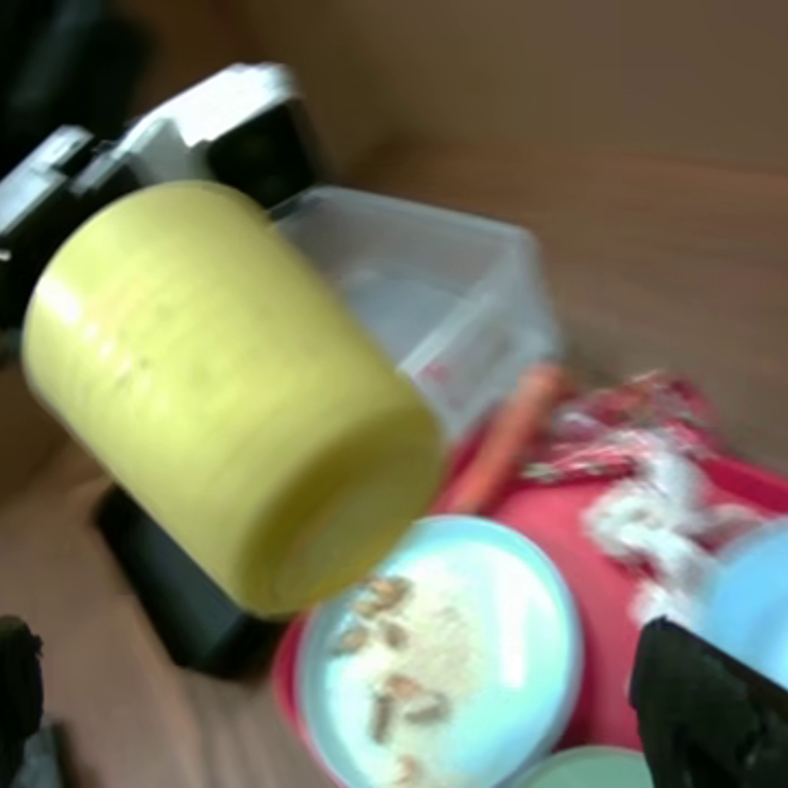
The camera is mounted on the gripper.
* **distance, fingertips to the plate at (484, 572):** 0.390 m.
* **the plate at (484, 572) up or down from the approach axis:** Down.
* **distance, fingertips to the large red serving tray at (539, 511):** 0.411 m.
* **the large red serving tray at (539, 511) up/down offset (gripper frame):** 0.201 m down.
